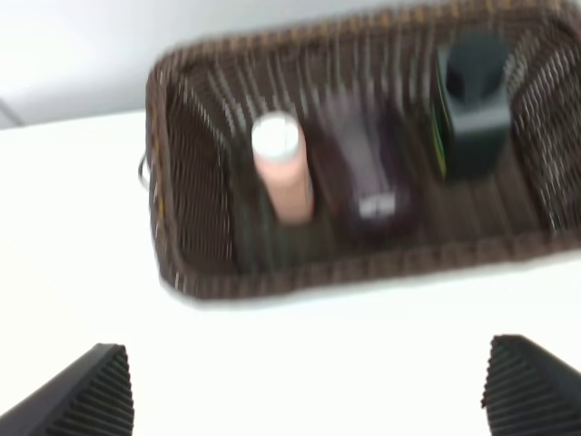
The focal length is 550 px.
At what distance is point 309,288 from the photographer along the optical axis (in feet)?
1.067

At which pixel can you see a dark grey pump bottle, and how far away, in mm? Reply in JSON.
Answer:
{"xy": [472, 109], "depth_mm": 369}

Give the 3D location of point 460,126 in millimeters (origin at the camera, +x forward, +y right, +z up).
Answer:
(369, 114, 58)

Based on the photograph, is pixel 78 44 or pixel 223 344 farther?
pixel 78 44

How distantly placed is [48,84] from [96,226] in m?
0.152

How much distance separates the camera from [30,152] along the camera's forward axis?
1.536 feet

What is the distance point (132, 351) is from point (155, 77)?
193mm

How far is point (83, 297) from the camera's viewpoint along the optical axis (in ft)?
1.357

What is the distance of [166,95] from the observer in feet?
1.237

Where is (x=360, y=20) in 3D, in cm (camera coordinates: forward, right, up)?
(37.1, 4.8, 12.9)

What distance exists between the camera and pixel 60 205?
44.5 cm

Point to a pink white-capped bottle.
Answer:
(282, 177)

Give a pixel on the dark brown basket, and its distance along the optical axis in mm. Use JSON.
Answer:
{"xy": [192, 273], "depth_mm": 335}

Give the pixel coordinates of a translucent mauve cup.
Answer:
(368, 177)

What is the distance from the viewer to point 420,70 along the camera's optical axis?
406 millimetres

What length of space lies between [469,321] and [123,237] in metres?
0.264

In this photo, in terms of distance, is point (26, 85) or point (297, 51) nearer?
point (297, 51)

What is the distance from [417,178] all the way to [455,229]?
50 mm

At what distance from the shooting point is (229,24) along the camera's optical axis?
47.0 cm

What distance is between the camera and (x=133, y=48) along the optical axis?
0.476m
